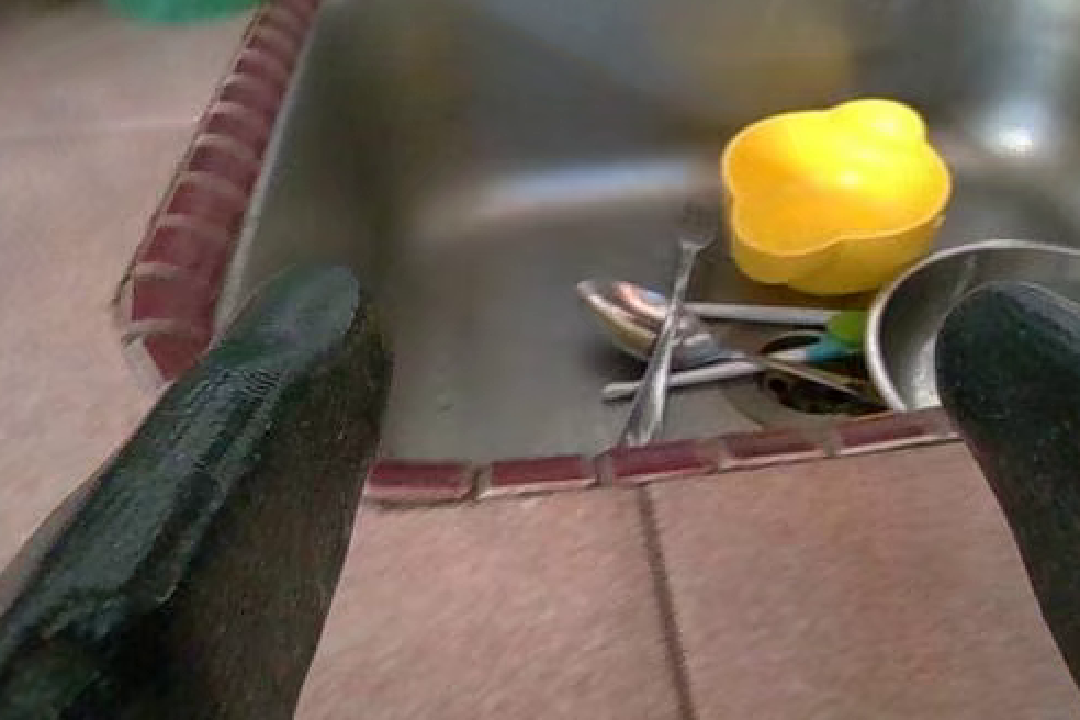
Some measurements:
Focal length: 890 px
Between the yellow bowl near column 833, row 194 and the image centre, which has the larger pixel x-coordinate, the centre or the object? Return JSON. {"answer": "the object"}
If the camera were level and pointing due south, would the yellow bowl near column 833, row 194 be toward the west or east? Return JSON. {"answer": "west"}
